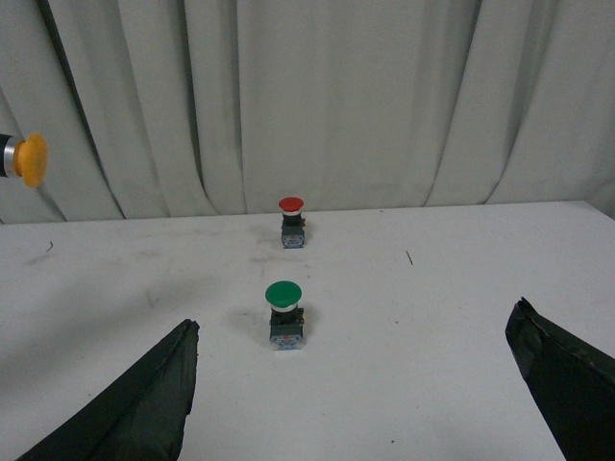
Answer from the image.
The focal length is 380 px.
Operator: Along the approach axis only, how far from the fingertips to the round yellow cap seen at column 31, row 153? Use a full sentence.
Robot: Projected onto the approach axis, the distance from the fingertips to the round yellow cap seen at column 31, row 153 comes to 0.192 m.
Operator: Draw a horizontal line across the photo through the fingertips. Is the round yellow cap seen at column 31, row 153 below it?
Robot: No.
